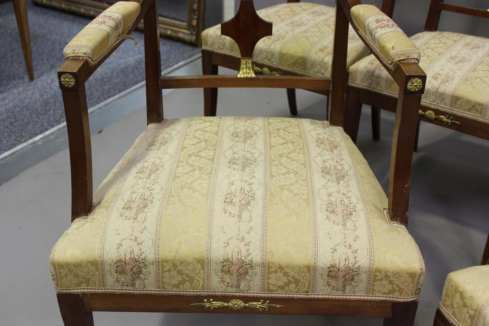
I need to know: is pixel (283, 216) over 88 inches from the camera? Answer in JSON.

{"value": false}

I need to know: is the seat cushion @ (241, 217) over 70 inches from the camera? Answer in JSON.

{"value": false}

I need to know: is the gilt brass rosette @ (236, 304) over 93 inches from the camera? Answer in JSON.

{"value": false}

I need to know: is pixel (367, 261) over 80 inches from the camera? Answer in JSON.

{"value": false}

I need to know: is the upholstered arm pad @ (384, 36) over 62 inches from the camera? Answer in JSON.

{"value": false}

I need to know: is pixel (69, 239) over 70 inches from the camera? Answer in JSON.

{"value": false}

